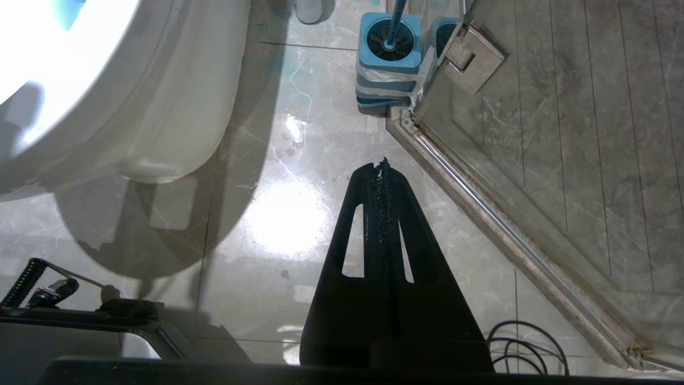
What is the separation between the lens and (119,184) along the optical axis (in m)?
0.66

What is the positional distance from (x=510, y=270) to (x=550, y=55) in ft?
1.46

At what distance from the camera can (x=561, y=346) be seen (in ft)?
2.11

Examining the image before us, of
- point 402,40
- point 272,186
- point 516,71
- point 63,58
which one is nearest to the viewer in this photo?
point 63,58

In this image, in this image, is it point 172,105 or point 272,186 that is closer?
point 172,105

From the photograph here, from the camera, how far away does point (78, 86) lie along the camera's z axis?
279mm

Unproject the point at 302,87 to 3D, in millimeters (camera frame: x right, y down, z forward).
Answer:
(-89, -223, 724)

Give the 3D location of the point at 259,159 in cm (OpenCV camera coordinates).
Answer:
(-16.8, -7.2, 68.8)

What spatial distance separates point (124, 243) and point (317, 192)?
1.196 feet

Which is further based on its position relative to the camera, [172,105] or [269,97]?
[269,97]

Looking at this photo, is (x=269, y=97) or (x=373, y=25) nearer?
(x=373, y=25)

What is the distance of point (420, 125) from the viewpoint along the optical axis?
0.64 meters

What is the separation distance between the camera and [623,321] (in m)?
0.58

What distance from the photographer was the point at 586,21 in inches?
12.06

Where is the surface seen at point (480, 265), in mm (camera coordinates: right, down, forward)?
(260, 134, 675)

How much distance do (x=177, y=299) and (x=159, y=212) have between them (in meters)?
0.16

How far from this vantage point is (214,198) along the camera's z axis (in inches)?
26.17

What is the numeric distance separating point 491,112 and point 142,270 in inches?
24.94

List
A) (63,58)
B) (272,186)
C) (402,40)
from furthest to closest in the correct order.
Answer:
(272,186) → (402,40) → (63,58)

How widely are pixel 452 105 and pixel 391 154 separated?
0.21 metres

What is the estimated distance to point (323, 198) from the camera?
0.68 metres

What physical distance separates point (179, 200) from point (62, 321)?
0.912 ft

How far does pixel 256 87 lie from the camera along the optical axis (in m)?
0.72
